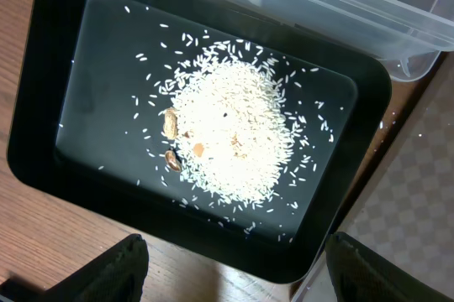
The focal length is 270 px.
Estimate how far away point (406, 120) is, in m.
0.226
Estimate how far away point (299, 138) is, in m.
0.238
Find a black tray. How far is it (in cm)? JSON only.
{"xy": [57, 154], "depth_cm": 26.8}
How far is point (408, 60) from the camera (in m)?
0.216
